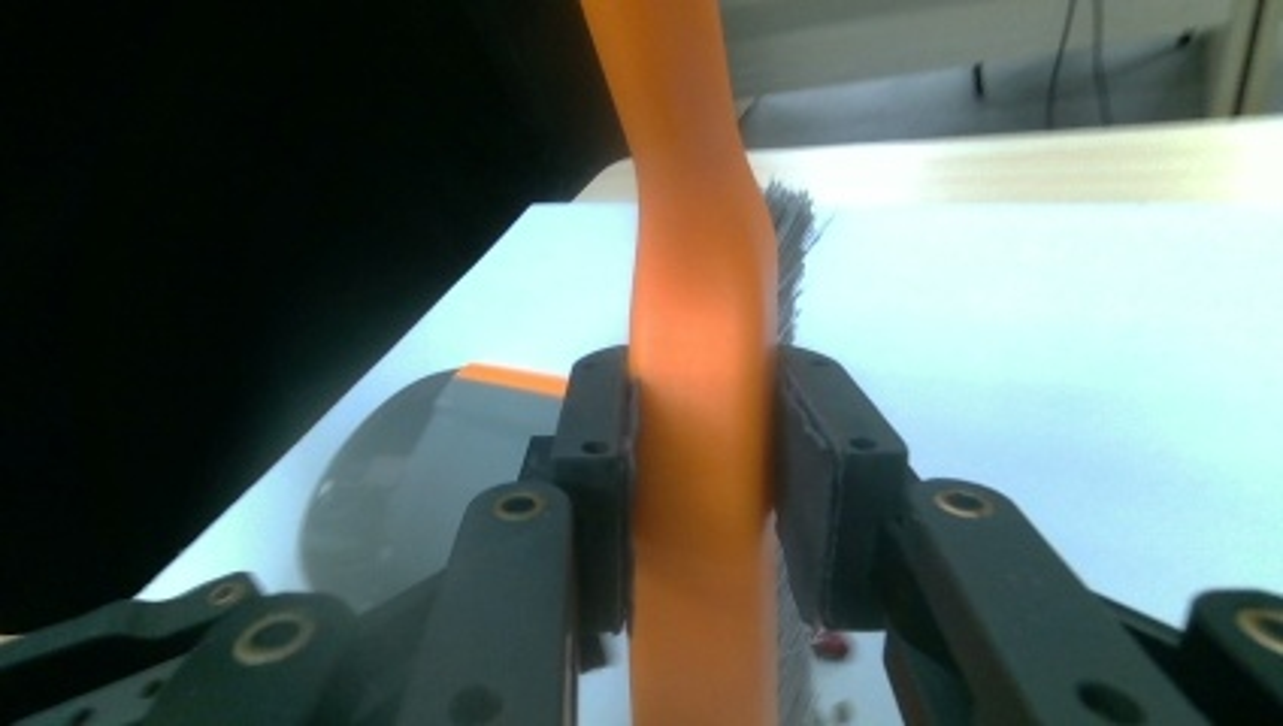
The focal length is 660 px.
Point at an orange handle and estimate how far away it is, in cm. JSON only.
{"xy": [688, 228], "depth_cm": 9.0}
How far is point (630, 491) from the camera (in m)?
0.078
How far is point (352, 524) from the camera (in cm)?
30.3
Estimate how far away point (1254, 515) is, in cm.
18.7
